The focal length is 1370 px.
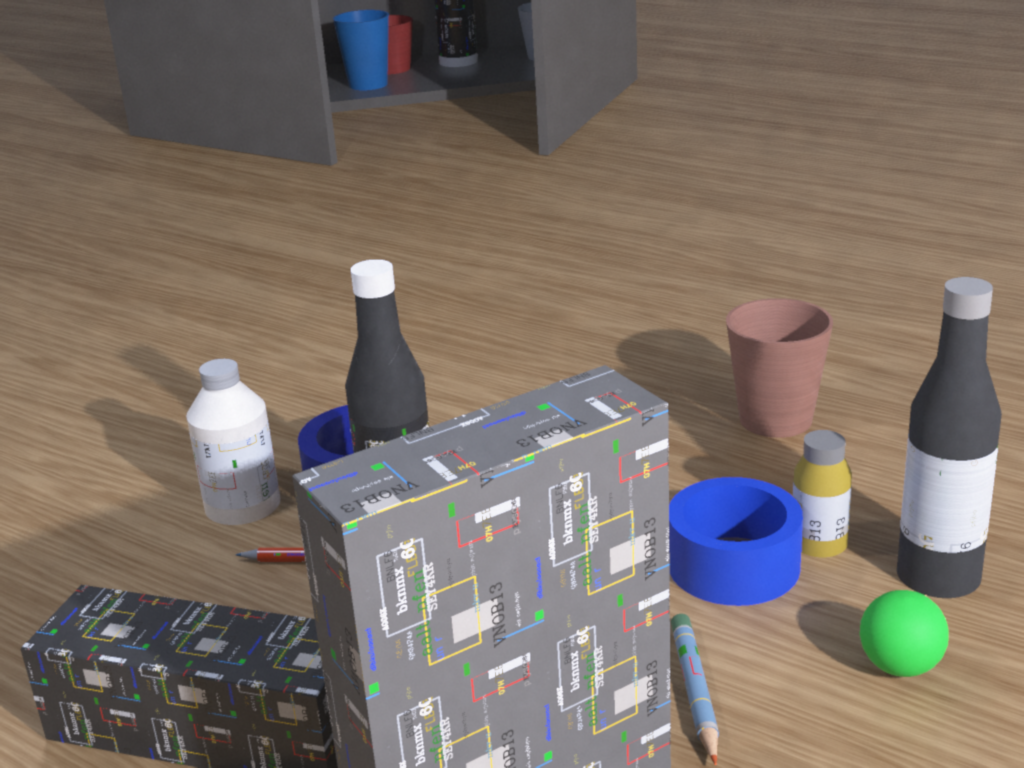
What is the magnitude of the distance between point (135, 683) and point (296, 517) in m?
0.291

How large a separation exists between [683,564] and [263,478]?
0.353 meters

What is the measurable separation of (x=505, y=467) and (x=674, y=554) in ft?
1.170

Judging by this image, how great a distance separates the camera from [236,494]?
3.651 ft

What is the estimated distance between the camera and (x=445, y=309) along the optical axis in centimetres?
147.8

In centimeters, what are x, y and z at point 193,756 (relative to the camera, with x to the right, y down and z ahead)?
(-20.2, 23.7, 87.3)

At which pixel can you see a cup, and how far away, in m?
(778, 368), 1.156 m

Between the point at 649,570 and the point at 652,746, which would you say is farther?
the point at 652,746

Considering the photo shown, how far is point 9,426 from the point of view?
1301 millimetres

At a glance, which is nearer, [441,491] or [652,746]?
[441,491]

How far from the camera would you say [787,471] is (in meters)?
1.149

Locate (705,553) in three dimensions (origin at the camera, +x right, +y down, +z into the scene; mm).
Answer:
(138, 121, 980)

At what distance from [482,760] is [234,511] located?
17.01 inches

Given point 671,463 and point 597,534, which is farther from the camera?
point 671,463

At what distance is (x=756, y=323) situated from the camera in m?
1.222

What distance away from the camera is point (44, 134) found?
7.053 ft

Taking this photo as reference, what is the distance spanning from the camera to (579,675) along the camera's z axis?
0.774 metres

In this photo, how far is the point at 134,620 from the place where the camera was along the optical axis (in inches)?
35.09
